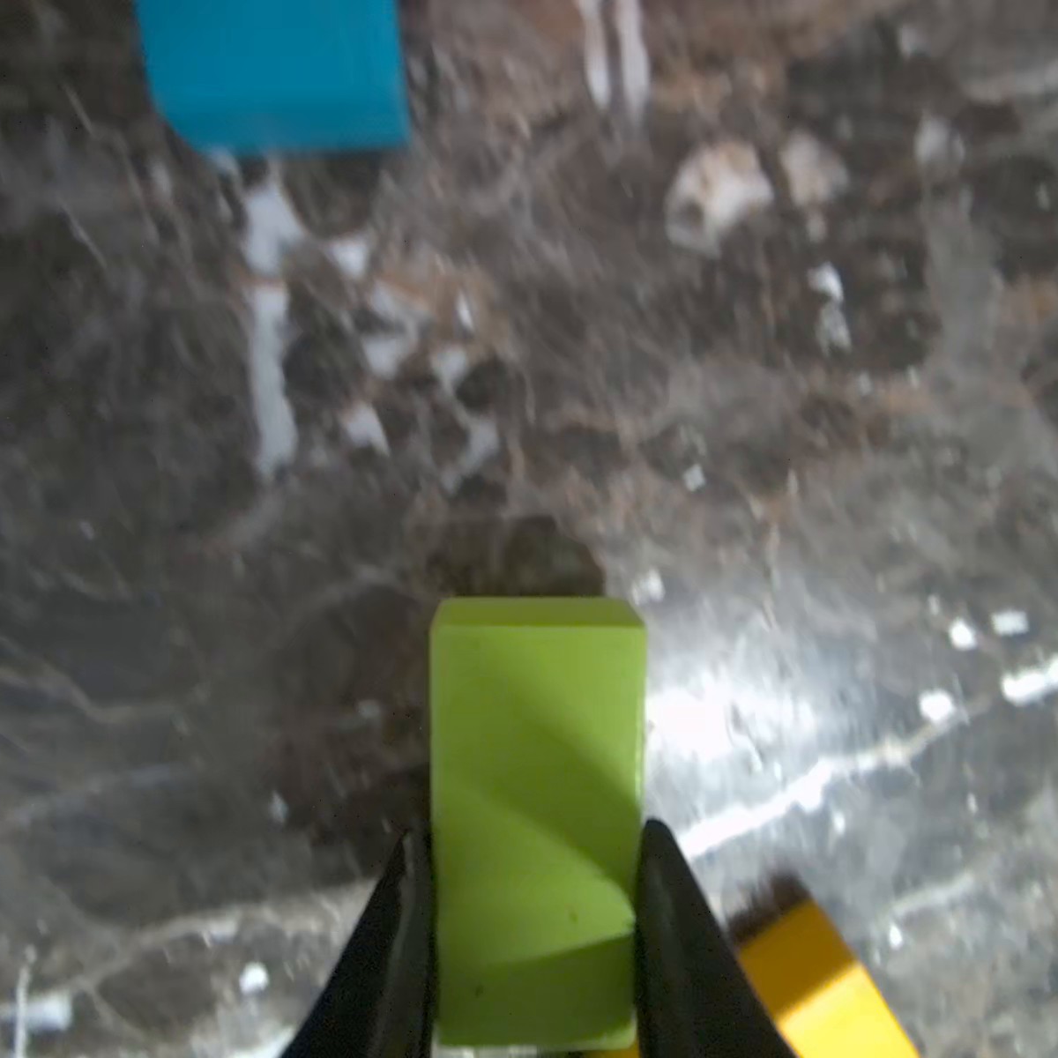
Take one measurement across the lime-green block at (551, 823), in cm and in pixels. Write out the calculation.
Physical span ≈ 2.9 cm
Opposite edges: (432, 823), (640, 823)
Apparent span = 640 - 432 = 208 px
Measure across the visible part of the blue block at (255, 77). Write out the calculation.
Physical span ≈ 2.9 cm
Opposite edges: (149, 77), (403, 77)
Apparent span = 403 - 149 = 254 px
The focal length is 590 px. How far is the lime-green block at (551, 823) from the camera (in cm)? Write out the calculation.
Distance from the camera = focal length * physical span / apparent span = 590 * 2.9 / 208 = 8.2 cm
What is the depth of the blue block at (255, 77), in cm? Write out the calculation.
Distance from the camera = focal length * physical span / apparent span = 590 * 2.9 / 254 = 6.7 cm
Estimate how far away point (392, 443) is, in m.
0.092
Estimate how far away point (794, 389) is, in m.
0.097
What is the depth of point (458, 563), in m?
0.096
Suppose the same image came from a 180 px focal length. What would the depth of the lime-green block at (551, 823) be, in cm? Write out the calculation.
Distance from the camera = focal length * physical span / apparent span = 180 * 2.9 / 208 = 2.5 cm
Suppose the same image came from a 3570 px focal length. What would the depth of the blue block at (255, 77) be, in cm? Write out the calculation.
Distance from the camera = focal length * physical span / apparent span = 3570 * 2.9 / 254 = 40.8 cm
